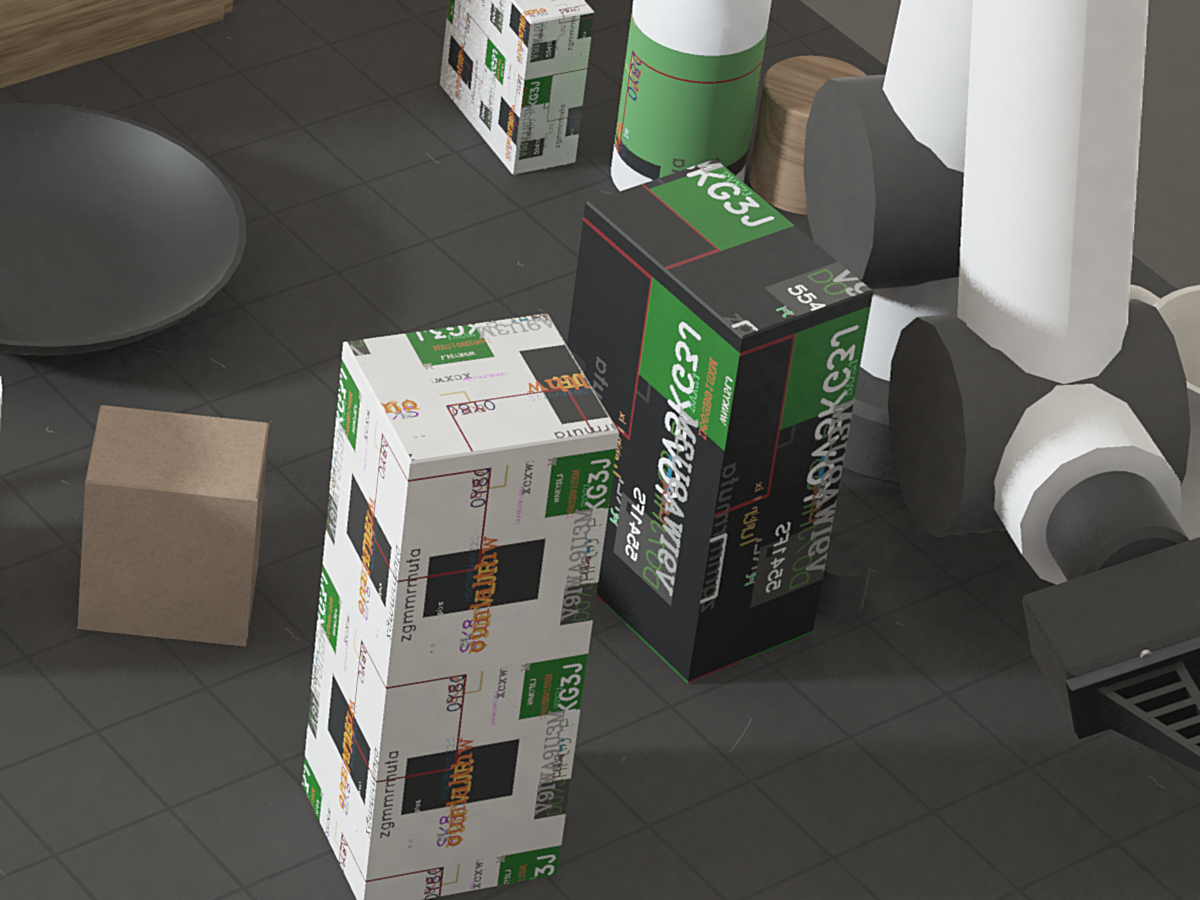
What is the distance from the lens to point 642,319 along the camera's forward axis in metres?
1.704

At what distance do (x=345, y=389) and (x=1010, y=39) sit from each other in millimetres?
294

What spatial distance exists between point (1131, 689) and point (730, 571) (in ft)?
0.571

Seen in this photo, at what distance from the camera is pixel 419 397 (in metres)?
1.543

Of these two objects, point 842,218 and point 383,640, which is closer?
point 383,640

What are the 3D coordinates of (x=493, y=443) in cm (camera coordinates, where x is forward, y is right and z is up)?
(152.8, -3.5, 0.2)

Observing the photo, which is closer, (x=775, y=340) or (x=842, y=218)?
(x=775, y=340)

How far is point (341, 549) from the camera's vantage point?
5.248ft

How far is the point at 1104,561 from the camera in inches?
65.95

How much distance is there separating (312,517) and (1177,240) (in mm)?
1863

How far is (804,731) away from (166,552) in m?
0.246

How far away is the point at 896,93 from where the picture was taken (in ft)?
5.877

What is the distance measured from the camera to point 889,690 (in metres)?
1.764

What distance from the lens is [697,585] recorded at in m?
1.728

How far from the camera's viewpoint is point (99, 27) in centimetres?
203.6

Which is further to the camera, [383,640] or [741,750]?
[741,750]

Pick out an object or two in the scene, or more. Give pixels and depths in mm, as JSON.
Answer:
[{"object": "box", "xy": [172, 525], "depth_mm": 1709}]

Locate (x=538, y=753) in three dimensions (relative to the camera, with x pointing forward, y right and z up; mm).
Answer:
(1621, -21, -106)
